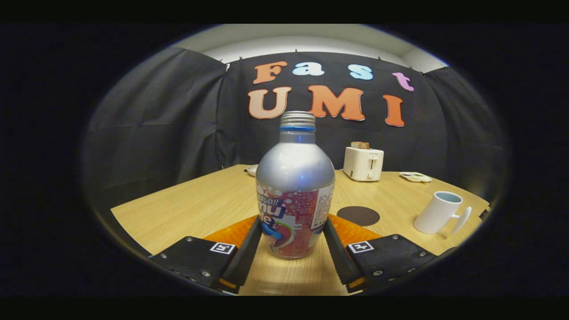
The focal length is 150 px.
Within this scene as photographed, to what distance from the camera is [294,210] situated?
101mm

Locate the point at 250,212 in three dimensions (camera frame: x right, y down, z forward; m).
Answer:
(-0.070, 0.101, 0.261)

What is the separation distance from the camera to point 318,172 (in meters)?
0.099

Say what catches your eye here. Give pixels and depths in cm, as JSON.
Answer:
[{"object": "bottle", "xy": [294, 195], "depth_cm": 9.7}, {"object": "bench", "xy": [186, 209], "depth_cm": 24.0}]

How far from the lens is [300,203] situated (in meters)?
0.099

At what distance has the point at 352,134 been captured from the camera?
2.493 feet

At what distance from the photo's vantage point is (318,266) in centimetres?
11.9

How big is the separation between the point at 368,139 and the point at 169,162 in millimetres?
1107

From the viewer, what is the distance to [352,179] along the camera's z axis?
520 millimetres

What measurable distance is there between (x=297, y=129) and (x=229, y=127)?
0.936 m

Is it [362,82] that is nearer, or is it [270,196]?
[270,196]

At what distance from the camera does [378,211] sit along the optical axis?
25.2 centimetres

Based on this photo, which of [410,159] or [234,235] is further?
[410,159]

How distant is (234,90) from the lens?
2.702 ft

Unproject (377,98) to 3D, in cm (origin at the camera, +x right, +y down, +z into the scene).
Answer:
(55.2, -56.8, 67.1)

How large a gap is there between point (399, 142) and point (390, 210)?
0.747m

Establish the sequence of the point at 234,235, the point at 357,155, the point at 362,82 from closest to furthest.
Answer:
the point at 234,235 < the point at 357,155 < the point at 362,82
